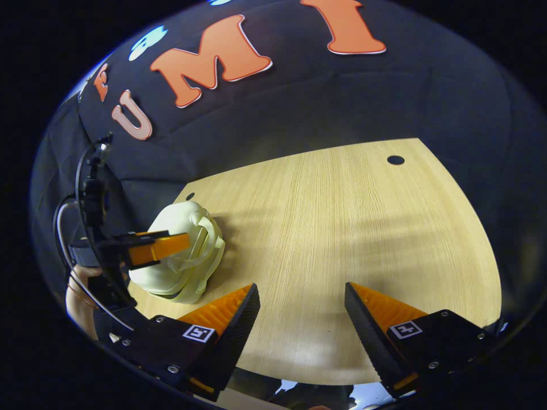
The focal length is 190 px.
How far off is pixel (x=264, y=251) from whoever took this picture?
I'd estimate 16.0 inches.

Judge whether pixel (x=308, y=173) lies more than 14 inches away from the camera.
yes

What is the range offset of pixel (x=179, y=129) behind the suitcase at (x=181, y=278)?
10.6 inches.

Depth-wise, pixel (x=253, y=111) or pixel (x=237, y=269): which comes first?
Pixel (x=237, y=269) is the nearer one.

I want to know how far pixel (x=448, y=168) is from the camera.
17.4 inches from the camera.

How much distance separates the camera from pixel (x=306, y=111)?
Roughly 19.0 inches from the viewpoint.

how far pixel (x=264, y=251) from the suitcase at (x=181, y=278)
Estimated: 7.8 inches.

